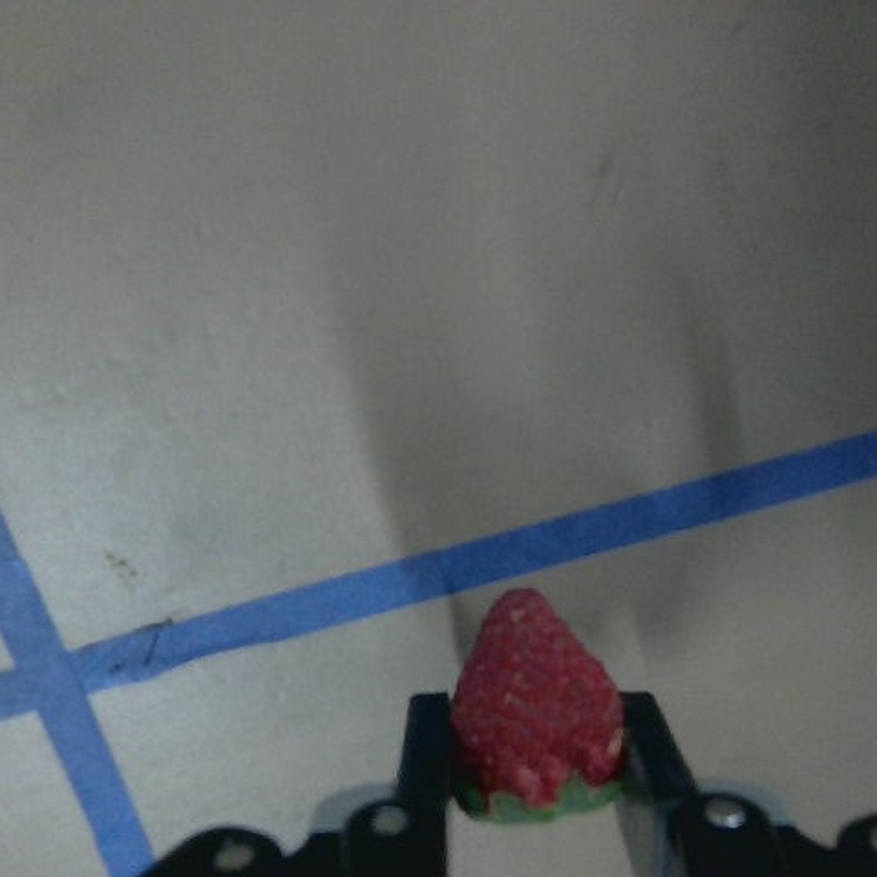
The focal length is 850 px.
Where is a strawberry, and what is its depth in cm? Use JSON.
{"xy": [534, 704], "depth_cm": 13.3}
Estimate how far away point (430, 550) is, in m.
0.17
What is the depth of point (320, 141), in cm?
14.3
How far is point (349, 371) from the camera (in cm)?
15.4
